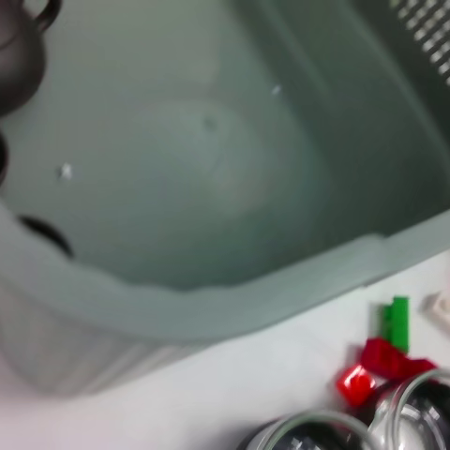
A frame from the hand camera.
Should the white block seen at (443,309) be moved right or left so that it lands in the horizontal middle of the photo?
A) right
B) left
B) left
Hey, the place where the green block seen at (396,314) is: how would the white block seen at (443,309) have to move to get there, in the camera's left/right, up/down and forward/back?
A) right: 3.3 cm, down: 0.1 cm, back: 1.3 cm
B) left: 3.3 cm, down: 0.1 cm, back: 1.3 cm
B) left: 3.3 cm, down: 0.1 cm, back: 1.3 cm
